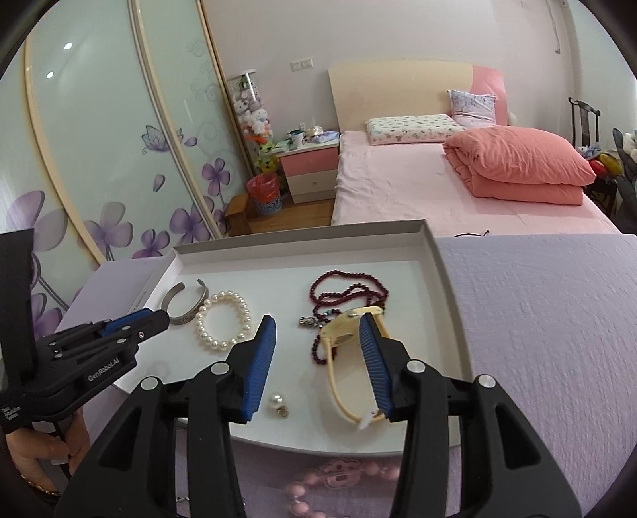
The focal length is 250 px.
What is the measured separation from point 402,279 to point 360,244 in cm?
6.1

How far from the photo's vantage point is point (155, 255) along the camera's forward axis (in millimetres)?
1102

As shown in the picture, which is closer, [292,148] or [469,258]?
[469,258]

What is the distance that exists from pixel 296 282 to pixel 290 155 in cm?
167.2

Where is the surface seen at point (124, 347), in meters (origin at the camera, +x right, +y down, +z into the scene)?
(-0.116, 0.053, 0.107)

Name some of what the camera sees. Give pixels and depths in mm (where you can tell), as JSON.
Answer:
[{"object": "pink bead bracelet", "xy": [339, 478]}, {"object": "tray", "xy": [442, 279], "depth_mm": 182}, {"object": "pearl earring", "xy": [276, 403], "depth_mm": 157}]

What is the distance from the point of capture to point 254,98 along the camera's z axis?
1555 millimetres

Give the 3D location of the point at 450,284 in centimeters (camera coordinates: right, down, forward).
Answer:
(10.0, 1.9, 16.6)

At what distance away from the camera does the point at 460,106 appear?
1.353 meters

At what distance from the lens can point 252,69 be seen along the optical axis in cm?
153.3

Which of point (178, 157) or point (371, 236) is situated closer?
point (371, 236)

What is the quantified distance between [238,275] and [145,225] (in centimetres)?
111.9

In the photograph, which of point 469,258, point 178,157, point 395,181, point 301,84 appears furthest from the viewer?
point 301,84

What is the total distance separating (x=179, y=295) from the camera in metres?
0.272

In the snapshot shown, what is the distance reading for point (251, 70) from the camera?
4.757ft

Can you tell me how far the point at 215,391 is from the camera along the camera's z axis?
6.3 centimetres

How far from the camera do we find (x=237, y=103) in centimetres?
158.1

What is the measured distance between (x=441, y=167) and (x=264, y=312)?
118.5 cm
